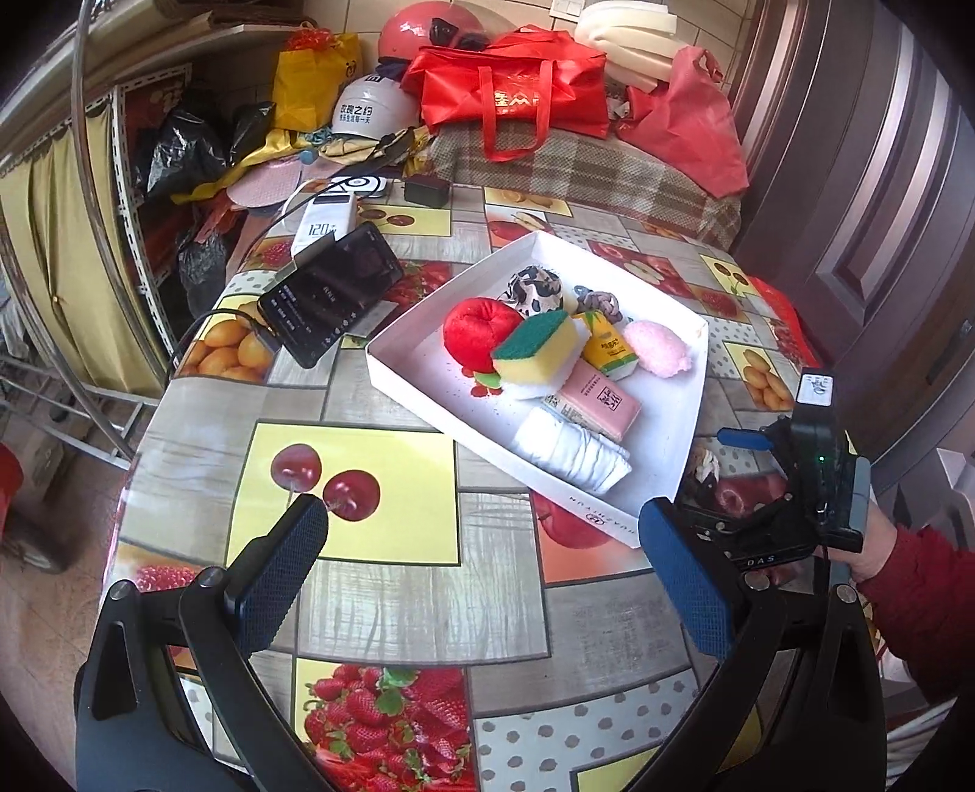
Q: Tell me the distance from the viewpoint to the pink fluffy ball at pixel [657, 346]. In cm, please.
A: 33.9 centimetres
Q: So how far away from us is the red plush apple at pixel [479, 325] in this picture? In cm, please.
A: 29.3 centimetres
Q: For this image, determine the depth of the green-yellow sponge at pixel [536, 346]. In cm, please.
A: 25.4 centimetres
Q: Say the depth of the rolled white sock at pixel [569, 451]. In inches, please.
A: 9.8 inches
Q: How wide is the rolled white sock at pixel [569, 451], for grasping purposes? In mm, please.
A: 39 millimetres
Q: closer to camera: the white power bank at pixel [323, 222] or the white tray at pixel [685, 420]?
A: the white tray
